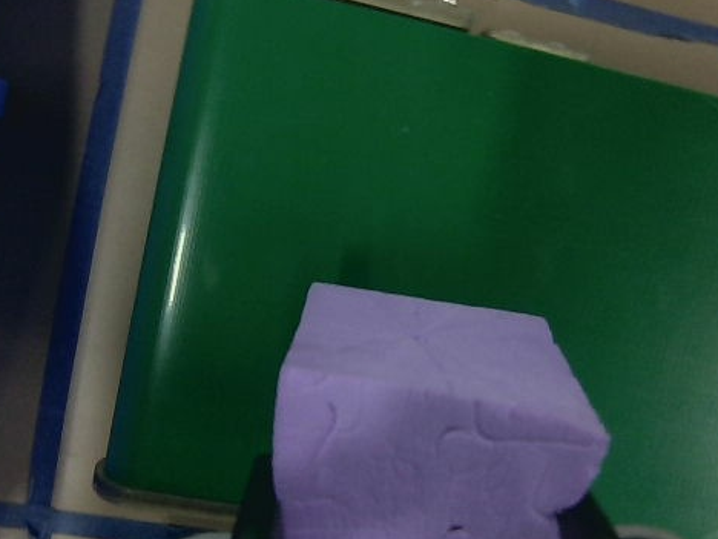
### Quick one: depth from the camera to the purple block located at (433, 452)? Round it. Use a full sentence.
The purple block located at (433, 452) has a depth from the camera of 14 centimeters.

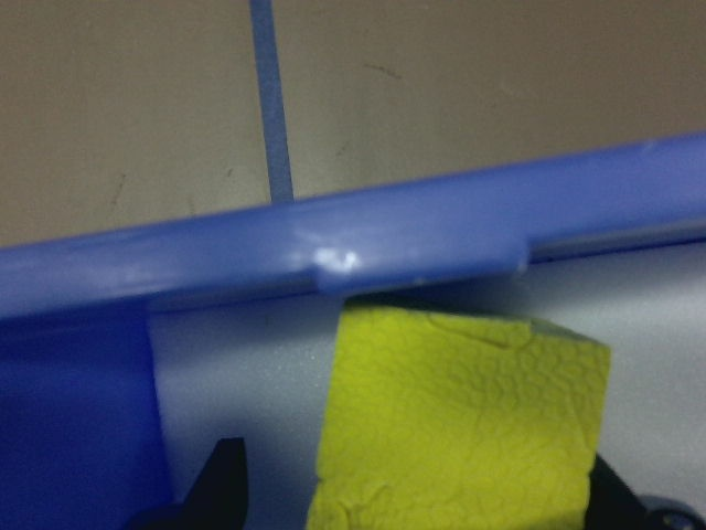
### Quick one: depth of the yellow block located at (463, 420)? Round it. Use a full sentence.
The yellow block located at (463, 420) has a depth from the camera of 11 centimeters.

